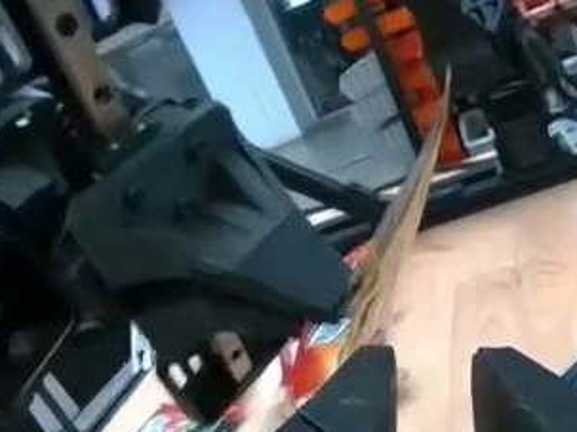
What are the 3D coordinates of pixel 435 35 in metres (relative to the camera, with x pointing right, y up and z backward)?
(0.117, 0.142, -0.484)

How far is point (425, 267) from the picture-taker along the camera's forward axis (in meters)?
0.48

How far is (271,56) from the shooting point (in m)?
4.97

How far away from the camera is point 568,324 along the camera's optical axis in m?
0.32

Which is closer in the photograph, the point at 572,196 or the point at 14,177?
the point at 14,177

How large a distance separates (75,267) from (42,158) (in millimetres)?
33

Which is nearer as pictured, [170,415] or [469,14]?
[170,415]

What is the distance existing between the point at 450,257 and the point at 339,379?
1.328 ft

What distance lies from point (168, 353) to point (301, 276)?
6.6 centimetres

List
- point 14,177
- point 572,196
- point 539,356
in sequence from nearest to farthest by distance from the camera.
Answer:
1. point 14,177
2. point 539,356
3. point 572,196

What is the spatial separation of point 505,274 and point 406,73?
2095 mm

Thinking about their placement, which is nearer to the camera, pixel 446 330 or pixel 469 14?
pixel 446 330

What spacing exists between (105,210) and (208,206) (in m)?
0.03

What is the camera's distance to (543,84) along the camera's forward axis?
0.50 meters

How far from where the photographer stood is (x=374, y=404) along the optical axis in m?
0.07

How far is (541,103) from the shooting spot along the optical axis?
0.50 meters

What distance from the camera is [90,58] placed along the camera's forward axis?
0.18m

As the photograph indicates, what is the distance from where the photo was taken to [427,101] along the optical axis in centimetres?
238.8

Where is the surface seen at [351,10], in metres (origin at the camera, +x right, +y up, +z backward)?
(0.250, 0.788, -2.410)

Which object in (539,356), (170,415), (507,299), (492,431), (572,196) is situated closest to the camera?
(492,431)

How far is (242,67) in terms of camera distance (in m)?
5.04

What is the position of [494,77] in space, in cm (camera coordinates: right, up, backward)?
(16.7, 11.3, -48.9)

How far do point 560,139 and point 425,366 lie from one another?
273 mm
